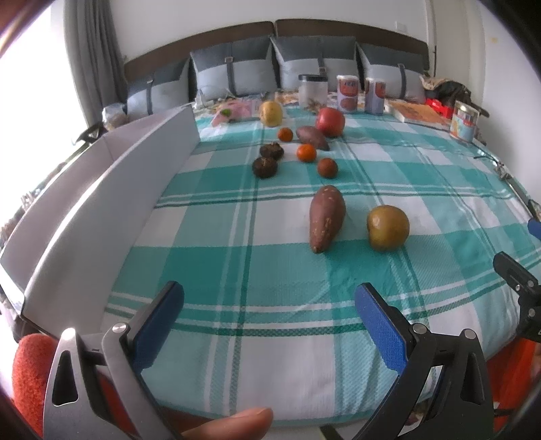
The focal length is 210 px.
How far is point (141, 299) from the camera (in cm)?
18.7
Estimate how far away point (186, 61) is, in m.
1.075
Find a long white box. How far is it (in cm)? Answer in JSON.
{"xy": [101, 189], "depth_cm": 18.3}
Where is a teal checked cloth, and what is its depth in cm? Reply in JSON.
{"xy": [237, 209], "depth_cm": 27.1}
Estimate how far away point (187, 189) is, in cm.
31.9
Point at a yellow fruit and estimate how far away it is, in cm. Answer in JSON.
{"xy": [270, 113], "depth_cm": 44.3}
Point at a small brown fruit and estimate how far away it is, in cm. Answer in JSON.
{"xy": [327, 167], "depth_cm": 28.5}
